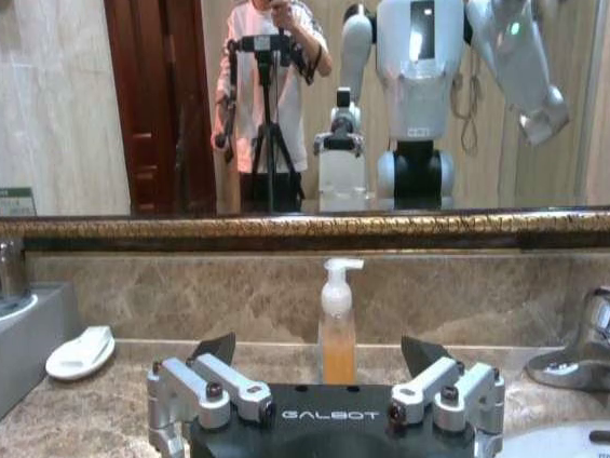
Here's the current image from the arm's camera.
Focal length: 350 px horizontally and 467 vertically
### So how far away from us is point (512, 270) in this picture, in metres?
Around 0.556 m.

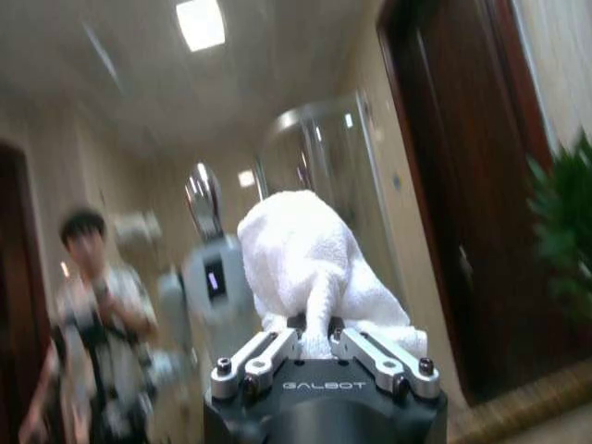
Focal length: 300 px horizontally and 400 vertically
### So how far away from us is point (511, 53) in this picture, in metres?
Around 0.979 m.

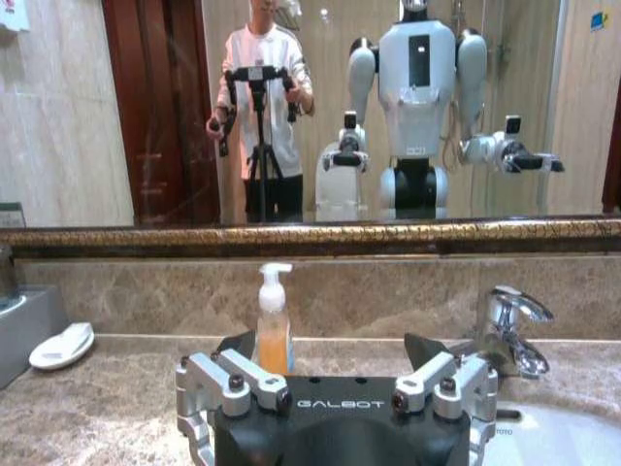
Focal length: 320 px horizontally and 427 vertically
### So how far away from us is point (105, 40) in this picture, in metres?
Around 1.152 m.

